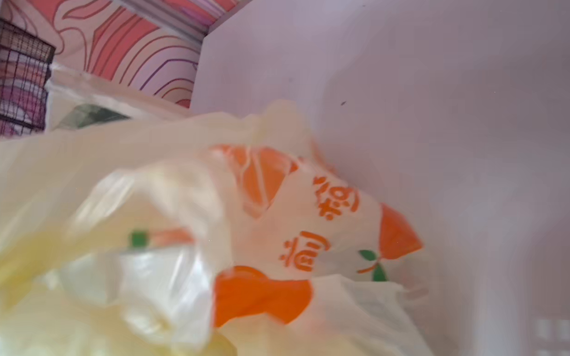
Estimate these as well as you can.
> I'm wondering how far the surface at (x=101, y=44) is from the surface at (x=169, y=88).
About 15.7 centimetres.
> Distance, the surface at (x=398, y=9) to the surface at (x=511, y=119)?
About 15.1 centimetres.
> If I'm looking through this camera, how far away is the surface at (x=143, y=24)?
About 67.2 centimetres.
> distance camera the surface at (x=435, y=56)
About 28.6 centimetres.
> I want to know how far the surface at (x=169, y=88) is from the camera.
About 71.2 centimetres.
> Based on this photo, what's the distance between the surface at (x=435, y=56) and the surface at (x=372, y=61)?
About 6.2 centimetres.
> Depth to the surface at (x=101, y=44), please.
About 61.7 centimetres.
